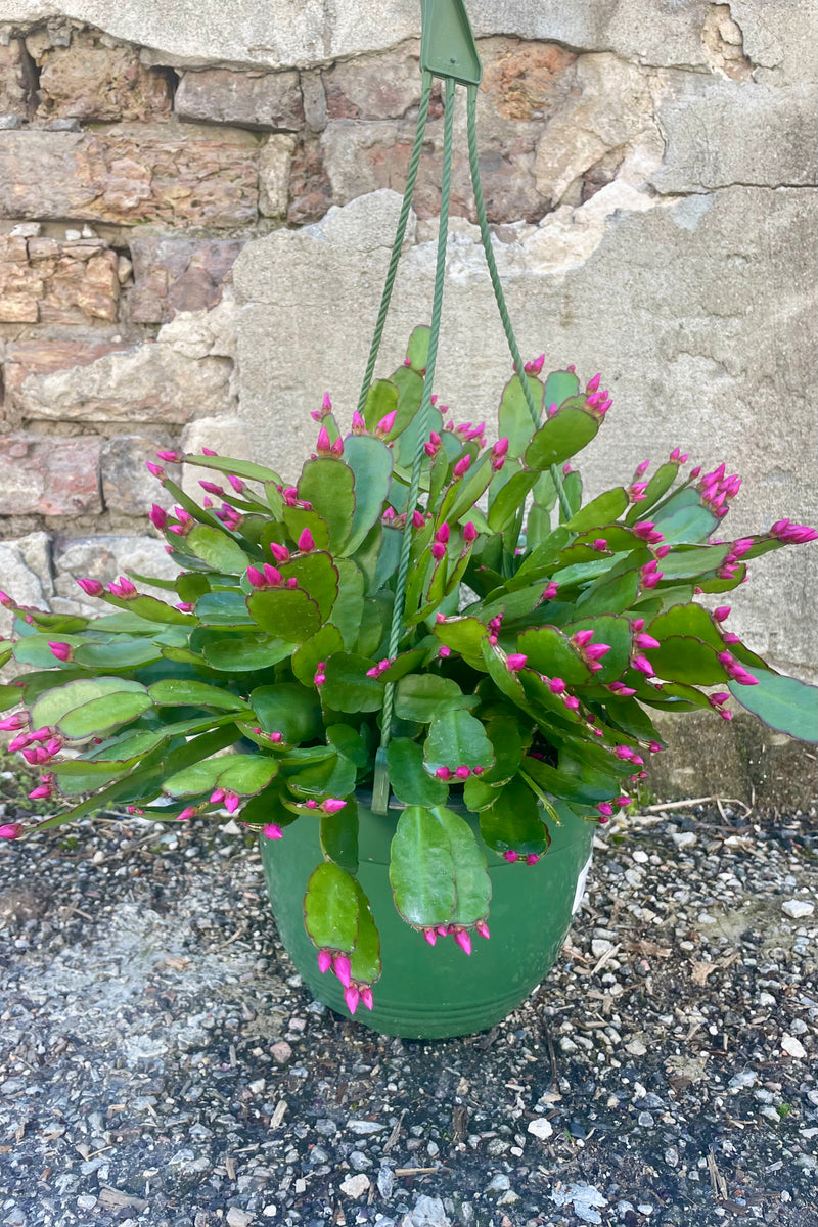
- depth to the green plastic pot: 74.8 centimeters
- range offset the exposed brick at (99, 82) behind the green leaf with serrated edge at (422, 869): 39.6 centimeters
- front-most of the flat green leaf segment at (343, 920), point (223, 15): the flat green leaf segment at (343, 920)
- point (83, 433) depth (from camera): 110.2 centimeters
- Euclidean the green leaf with serrated edge at (422, 869)–the green plastic pot at (441, 967): 14.3 centimeters
